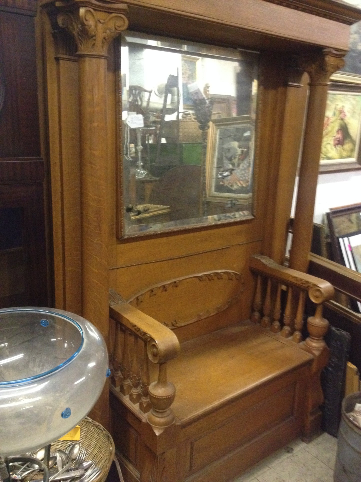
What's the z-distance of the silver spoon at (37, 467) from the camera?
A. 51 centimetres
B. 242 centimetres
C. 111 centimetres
B

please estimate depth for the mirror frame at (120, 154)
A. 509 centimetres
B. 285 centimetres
B

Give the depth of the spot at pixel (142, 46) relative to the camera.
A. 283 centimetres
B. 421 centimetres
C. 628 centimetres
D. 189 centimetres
A

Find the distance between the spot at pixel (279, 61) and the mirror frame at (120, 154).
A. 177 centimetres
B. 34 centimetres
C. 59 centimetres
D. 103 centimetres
D

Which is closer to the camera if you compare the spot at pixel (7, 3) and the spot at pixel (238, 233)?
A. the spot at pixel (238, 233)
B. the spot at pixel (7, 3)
B

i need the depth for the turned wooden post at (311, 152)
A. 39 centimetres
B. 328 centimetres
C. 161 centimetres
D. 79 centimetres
B

